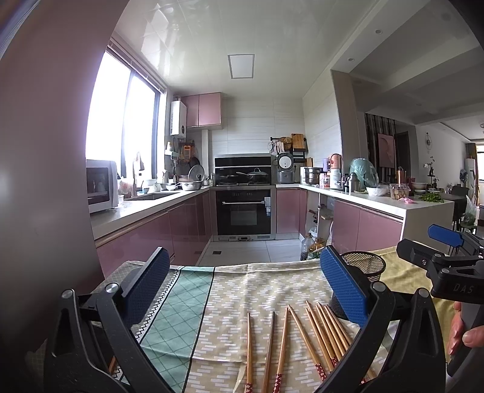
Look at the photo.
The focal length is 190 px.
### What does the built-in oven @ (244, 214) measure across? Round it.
I'd put it at 83 cm.

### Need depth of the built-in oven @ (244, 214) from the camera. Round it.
That's 258 cm.

